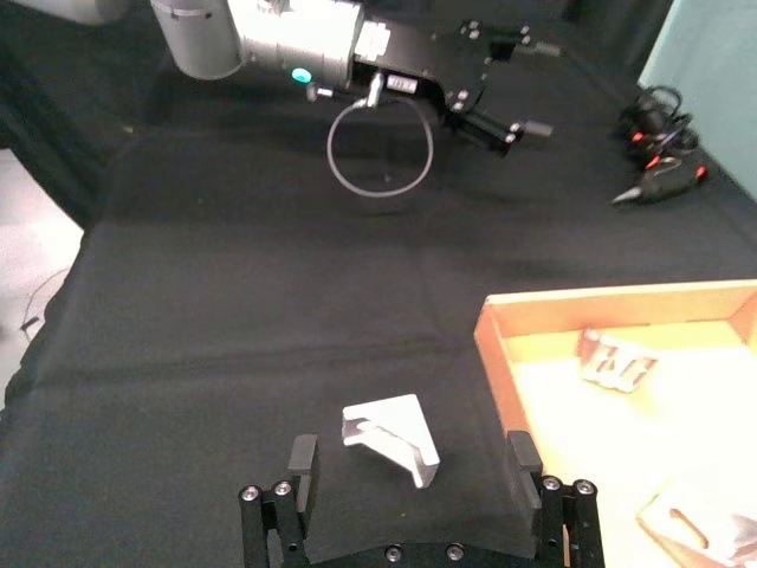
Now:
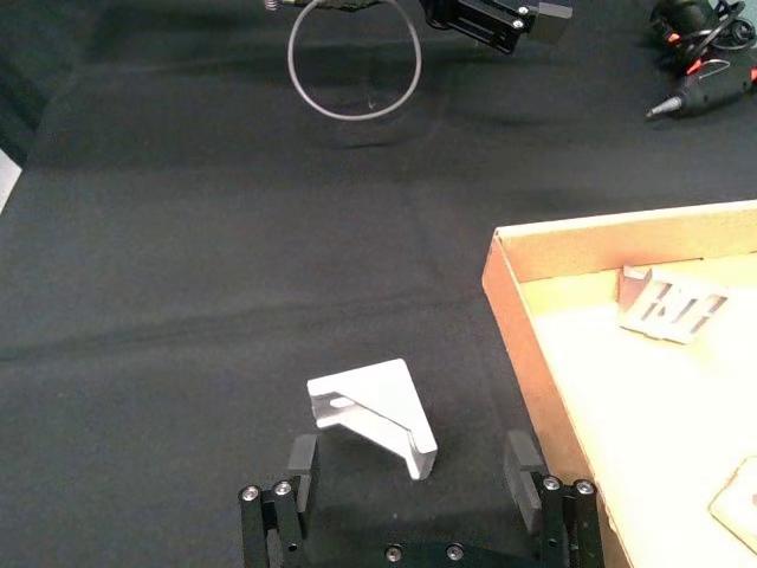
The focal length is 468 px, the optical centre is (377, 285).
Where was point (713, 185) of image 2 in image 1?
[663, 263]
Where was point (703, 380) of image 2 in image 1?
[641, 422]
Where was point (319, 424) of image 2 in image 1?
[346, 442]
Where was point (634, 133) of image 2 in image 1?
[602, 214]
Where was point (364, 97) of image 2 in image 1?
[382, 171]
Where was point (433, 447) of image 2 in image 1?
[436, 461]
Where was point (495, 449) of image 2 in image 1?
[480, 467]
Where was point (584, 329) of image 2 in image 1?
[553, 377]
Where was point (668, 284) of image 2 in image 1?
[615, 347]
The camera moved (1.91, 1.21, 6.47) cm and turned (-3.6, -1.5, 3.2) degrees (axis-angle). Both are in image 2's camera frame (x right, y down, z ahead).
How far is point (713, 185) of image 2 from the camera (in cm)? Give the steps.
Same point in image 1: (663, 263)
Lens distortion: small
Corrected for the turn = (663, 263) rotated by (3.6, 1.5, -3.2) degrees = (679, 216)
Disparity in x = 679 − 713 = -34 px
Pixels from centre = 679 − 377 = 302 px
Depth = (focal length × move right − pixels from centre × move ahead) / disparity = (468 × 1.91 − 302 × 6.47) / (-34) = (893.88 − 1953.94) / (-34) = -1060.06 / (-34) = 31.2 cm
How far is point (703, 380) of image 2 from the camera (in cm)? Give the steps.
Same point in image 1: (641, 422)
Lens distortion: small
Corrected for the turn = (641, 422) rotated by (3.6, 1.5, -3.2) degrees = (660, 377)
Disparity in x = 660 − 703 = -43 px
Pixels from centre = 660 − 377 = 283 px
Depth = (focal length × move right − pixels from centre × move ahead) / disparity = (468 × 1.91 − 283 × 6.47) / (-43) = (893.88 − 1831.01) / (-43) = -937.13 / (-43) = 21.8 cm
